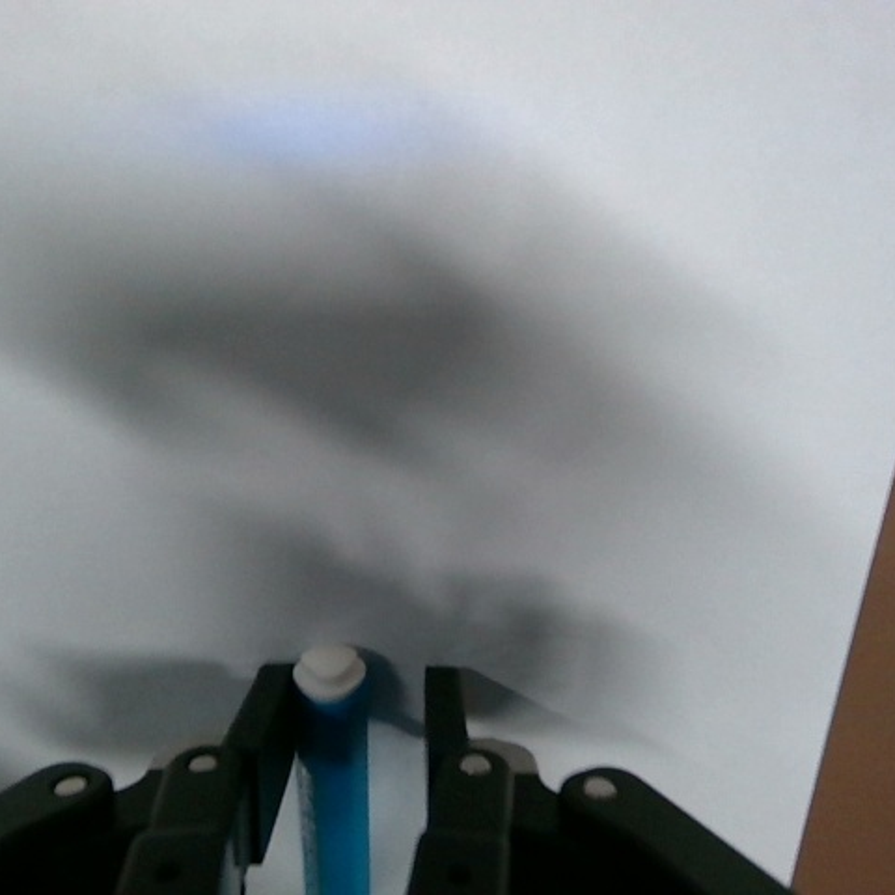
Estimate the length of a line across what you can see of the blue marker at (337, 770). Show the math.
True size ≈ 1.4 cm
Edge pixels: (300, 772), (367, 769)
Apparent size = √((367 - 300)² + (772 - 769)²) = 67 px
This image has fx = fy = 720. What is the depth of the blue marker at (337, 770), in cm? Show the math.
Distance from the camera = focal length · true size / apparent size = 720 · 1.4 / 67 = 15.0 cm
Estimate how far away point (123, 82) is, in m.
0.12
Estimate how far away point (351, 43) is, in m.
0.12
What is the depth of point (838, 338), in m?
0.14
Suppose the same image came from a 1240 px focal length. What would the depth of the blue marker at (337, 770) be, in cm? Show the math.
Distance from the camera = focal length · true size / apparent size = 1240 · 1.4 / 67 = 25.9 cm
